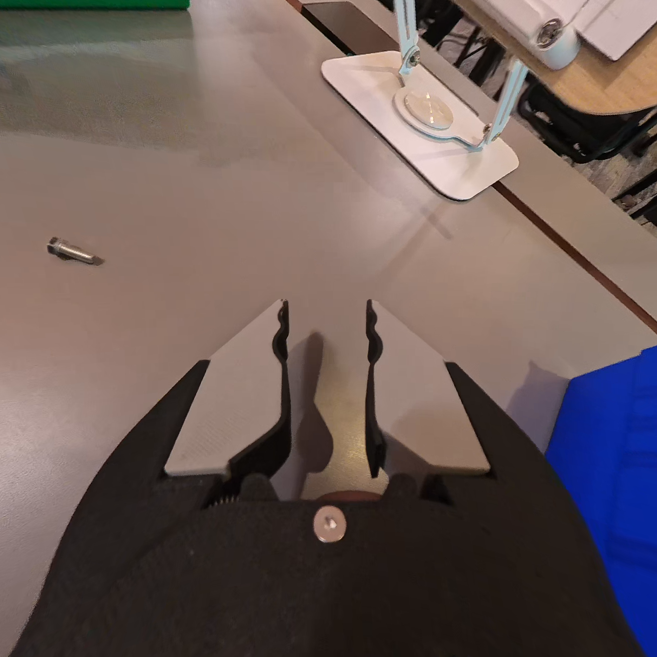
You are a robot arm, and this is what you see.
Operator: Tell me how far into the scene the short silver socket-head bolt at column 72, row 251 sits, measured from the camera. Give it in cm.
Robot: Around 16.1 cm.
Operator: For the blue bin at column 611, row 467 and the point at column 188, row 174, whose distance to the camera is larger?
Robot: The point at column 188, row 174.
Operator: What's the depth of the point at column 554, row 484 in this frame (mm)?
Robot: Around 60 mm.
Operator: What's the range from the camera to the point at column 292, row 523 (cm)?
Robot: Around 5.0 cm.
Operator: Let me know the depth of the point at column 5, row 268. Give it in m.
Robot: Around 0.153 m.
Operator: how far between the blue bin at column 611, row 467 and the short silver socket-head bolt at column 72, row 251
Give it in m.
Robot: Around 0.318 m.
